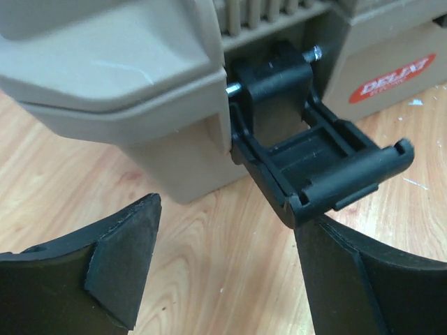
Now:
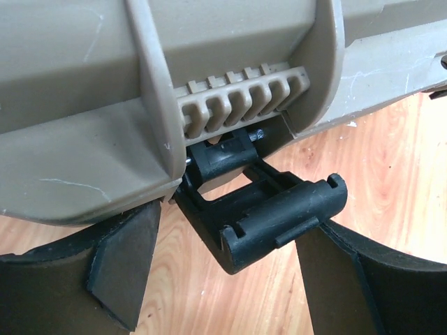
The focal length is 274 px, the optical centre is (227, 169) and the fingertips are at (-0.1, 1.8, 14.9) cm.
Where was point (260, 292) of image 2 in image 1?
[293, 296]
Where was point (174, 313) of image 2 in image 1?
[190, 309]
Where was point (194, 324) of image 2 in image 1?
[210, 325]
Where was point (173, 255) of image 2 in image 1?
[192, 247]
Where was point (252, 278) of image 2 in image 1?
[282, 278]
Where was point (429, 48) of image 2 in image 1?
out of view
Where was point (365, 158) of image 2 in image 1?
[440, 140]
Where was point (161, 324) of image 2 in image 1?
[175, 319]
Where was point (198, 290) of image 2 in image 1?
[216, 287]
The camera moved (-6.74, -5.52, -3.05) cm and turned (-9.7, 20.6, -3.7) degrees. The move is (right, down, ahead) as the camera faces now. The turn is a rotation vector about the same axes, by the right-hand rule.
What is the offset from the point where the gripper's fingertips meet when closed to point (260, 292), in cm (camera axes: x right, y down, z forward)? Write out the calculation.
Same point in image 1: (293, 296)
Lens distortion: small
With the camera's turn undone = (293, 296) rotated by (9.7, -20.6, 3.7) degrees = (186, 242)
Parallax in x = 186 − 260 = -74 px
Pixels from centre = 186 − 227 = -41 px
Depth = (focal length × move right − pixels from centre × move ahead) / parallax = (274 × (-6.74) − (-41) × (-3.05)) / (-74) = (-1846.76 − 125.05) / (-74) = -1971.81 / (-74) = 26.6 cm
Right of the camera = (x − centre x) × depth / focal length = (260 − 227) × 26.6 / 274 = 3.2 cm
Down from the camera = (y − centre y) × depth / focal length = (292 − 169) × 26.6 / 274 = 11.9 cm
From the fingertips = (right, down, depth) − fingertips = (3.2, 11.9, 26.6) − (-0.1, 1.8, 14.9) = (3.3, 10.1, 11.7) cm
Would closing now pinch that exact spot? no
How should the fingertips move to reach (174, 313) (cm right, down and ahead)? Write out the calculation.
Same point in image 1: (190, 309)
Lens distortion: small
With the camera's turn undone = (190, 309) rotated by (9.7, -20.6, 3.7) degrees = (78, 262)
Parallax in x = 78 − 174 = -96 px
Pixels from centre = 78 − 227 = -149 px
Depth = (focal length × move right − pixels from centre × move ahead) / parallax = (274 × (-6.74) − (-149) × (-3.05)) / (-96) = (-1846.76 − 454.45) / (-96) = -2301.21 / (-96) = 24.0 cm
Right of the camera ≈ -4.7 cm
Down from the camera ≈ 12.8 cm
From the fingertips = (right, down, depth) − fingertips = (-4.7, 12.8, 24.0) − (-0.1, 1.8, 14.9) = (-4.6, 11.0, 9.1) cm
Would closing now pinch that exact spot? no
